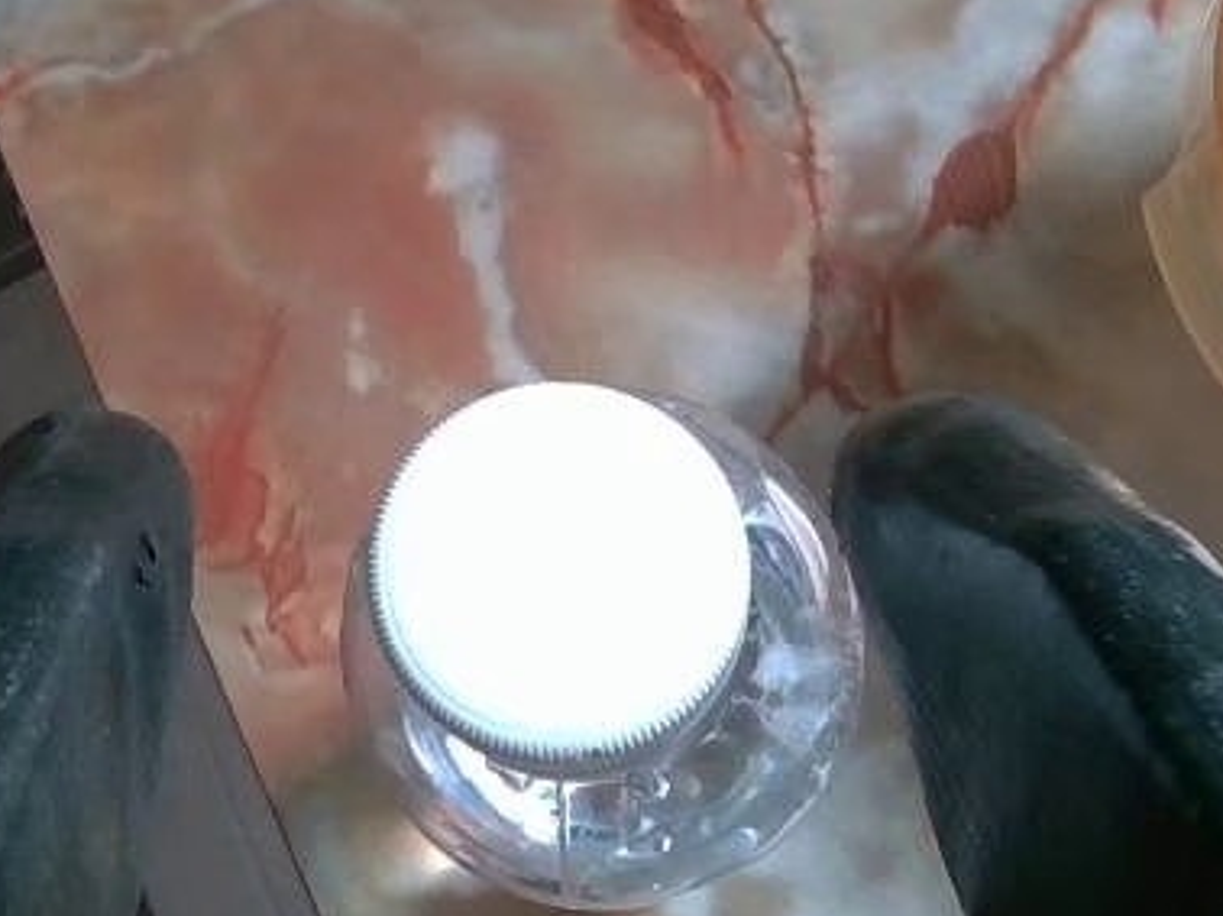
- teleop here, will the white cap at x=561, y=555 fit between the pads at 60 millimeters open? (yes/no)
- Yes.
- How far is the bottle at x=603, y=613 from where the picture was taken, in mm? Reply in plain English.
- I'd estimate 91 millimeters.
